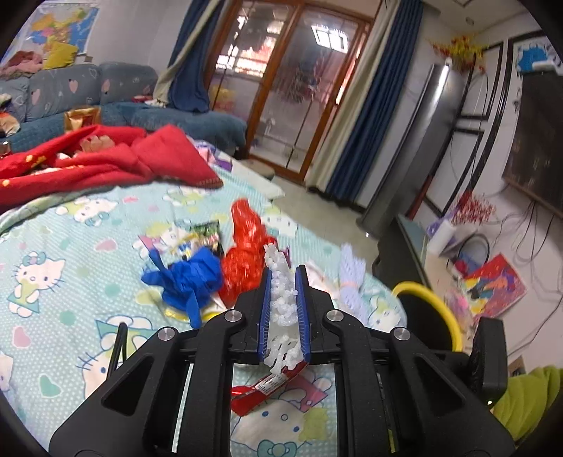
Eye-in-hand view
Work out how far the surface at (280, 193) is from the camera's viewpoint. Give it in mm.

961

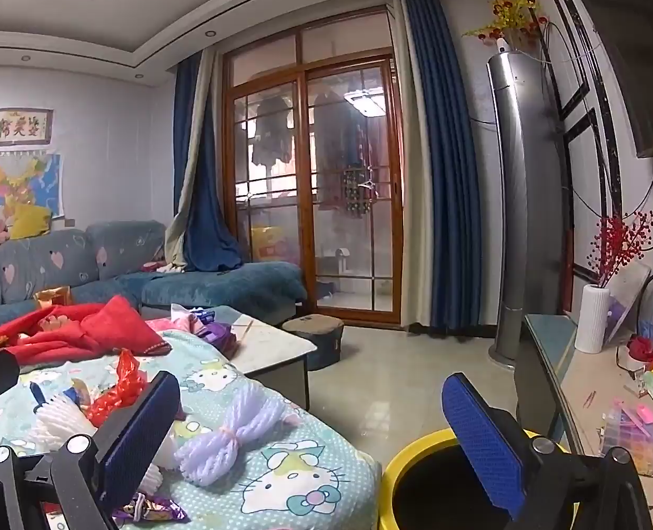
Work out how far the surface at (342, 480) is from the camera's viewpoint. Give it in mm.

262

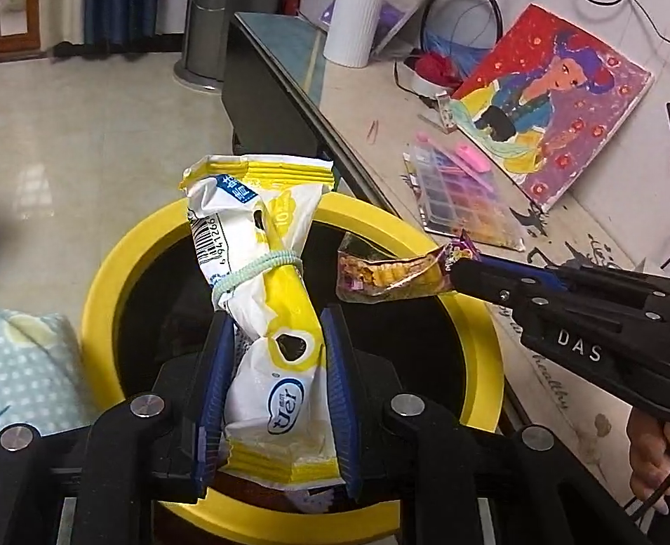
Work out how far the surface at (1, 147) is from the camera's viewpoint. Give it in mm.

1019

